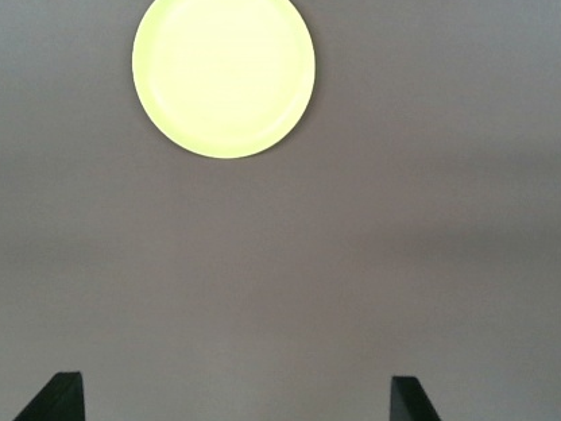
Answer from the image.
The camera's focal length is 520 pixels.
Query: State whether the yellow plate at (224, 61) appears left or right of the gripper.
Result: For the yellow plate at (224, 61), it's left.
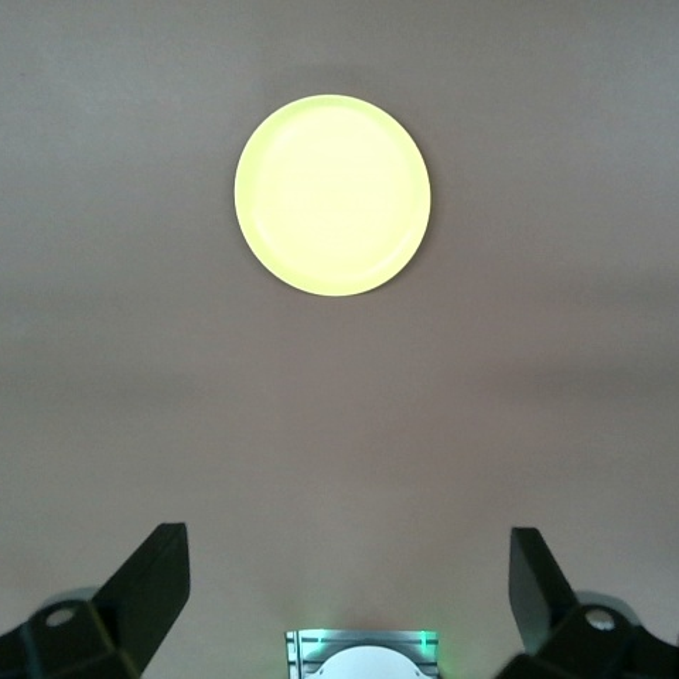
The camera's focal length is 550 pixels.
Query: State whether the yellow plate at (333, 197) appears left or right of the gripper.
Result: For the yellow plate at (333, 197), it's left.
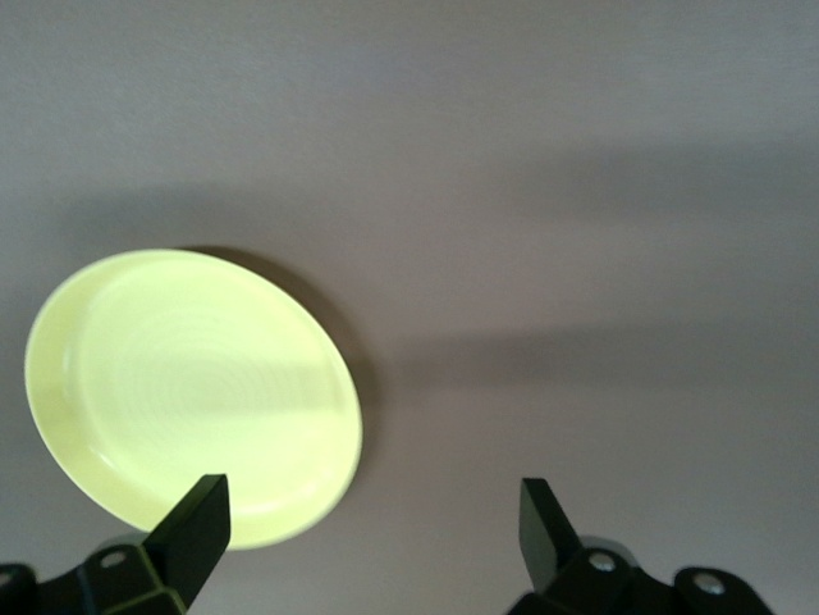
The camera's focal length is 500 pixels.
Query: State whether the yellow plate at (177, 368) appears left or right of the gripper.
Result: For the yellow plate at (177, 368), it's left.
